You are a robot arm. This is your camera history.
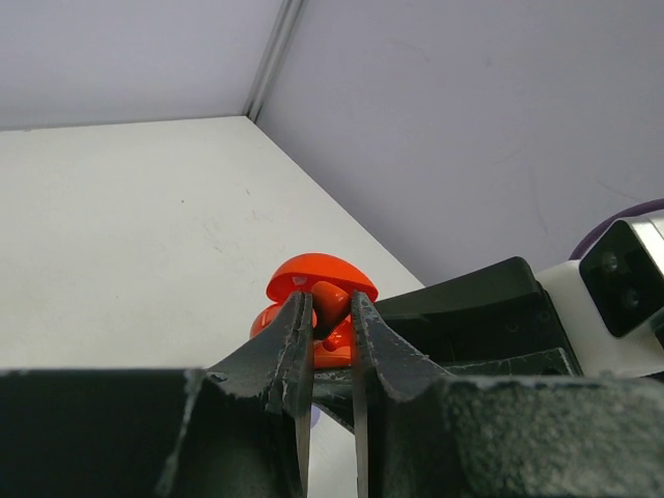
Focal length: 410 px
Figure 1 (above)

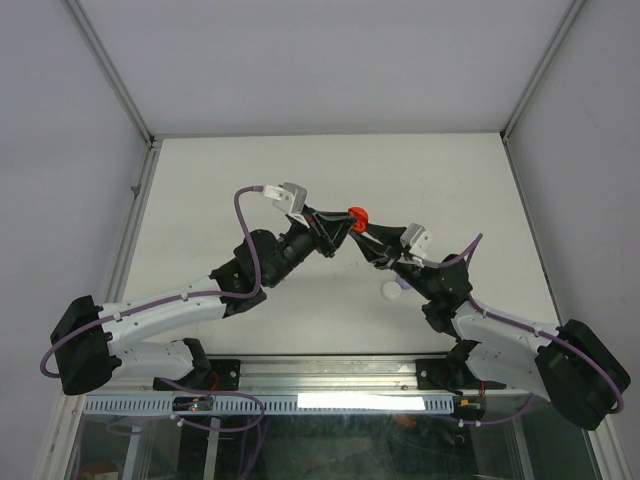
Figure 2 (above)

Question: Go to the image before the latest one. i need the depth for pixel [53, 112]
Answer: roughly 58.0 centimetres

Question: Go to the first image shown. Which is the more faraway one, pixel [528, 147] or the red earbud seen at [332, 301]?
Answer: pixel [528, 147]

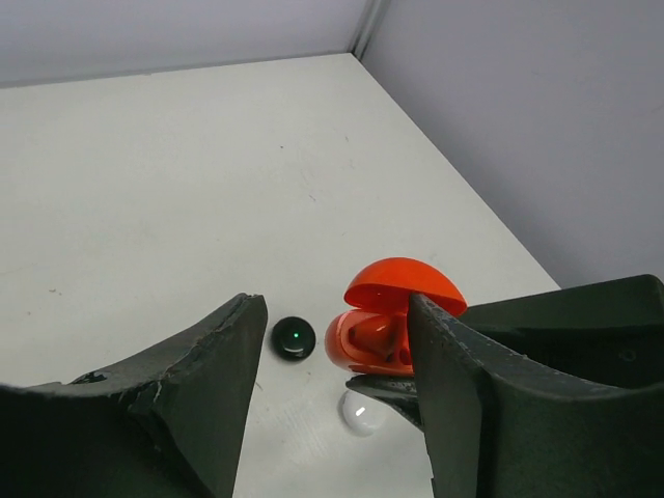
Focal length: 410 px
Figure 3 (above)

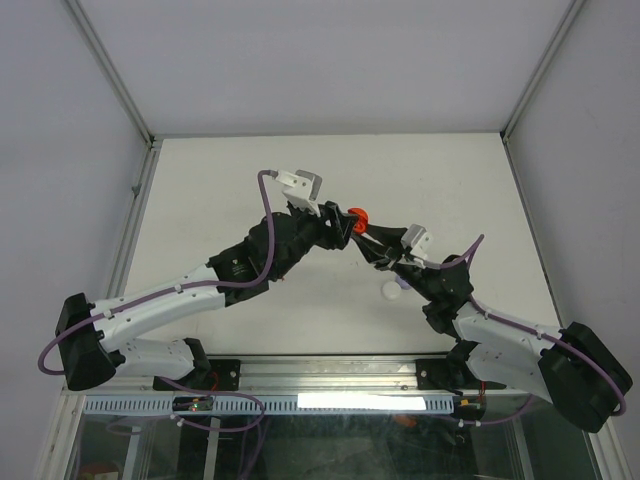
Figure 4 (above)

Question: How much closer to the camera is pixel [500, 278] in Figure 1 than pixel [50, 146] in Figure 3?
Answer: 28.0 centimetres

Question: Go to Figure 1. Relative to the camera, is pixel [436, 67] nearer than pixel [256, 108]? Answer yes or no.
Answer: yes

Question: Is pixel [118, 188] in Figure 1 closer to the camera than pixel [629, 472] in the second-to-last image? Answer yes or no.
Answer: no

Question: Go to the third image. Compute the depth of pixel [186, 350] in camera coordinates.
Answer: roughly 9.0 centimetres

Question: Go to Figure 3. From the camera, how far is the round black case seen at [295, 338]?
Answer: roughly 42.3 centimetres

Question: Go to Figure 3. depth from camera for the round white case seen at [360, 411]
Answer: roughly 41.0 centimetres

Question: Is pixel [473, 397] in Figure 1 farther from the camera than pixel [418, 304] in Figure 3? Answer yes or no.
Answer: no

